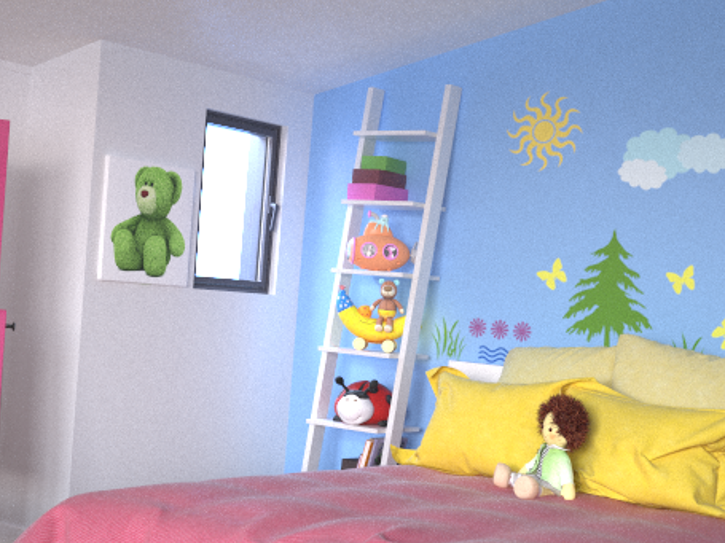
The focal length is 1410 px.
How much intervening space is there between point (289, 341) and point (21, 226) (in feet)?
4.20

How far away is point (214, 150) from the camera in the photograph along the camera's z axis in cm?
555

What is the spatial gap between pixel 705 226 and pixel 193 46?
192 cm

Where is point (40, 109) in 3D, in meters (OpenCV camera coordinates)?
(-1.17, -0.59, 5.13)

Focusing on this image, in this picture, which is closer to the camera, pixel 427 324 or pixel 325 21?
pixel 325 21

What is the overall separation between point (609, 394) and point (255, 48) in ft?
6.08

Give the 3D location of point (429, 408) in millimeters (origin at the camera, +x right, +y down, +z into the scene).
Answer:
(261, 536, 5503)

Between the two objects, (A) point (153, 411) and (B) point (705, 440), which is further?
(A) point (153, 411)

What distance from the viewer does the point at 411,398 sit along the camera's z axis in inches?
219

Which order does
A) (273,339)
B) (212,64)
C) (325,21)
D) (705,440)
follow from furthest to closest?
(273,339), (212,64), (325,21), (705,440)

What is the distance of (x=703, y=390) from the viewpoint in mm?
4502

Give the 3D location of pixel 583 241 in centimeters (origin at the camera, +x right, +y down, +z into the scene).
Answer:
(80, -11, 516)

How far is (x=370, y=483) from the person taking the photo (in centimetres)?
423

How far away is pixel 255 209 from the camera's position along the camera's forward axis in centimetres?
577

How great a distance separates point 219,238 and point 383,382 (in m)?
0.87

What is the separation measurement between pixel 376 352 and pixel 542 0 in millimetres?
1397

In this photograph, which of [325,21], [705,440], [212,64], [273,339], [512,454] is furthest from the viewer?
[273,339]

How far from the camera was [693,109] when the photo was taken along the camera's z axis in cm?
495

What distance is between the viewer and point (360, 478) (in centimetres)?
429

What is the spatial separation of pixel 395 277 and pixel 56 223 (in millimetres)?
1356

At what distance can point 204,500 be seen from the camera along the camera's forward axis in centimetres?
368

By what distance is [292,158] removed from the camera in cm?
584

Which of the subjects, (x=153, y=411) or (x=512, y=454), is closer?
(x=512, y=454)
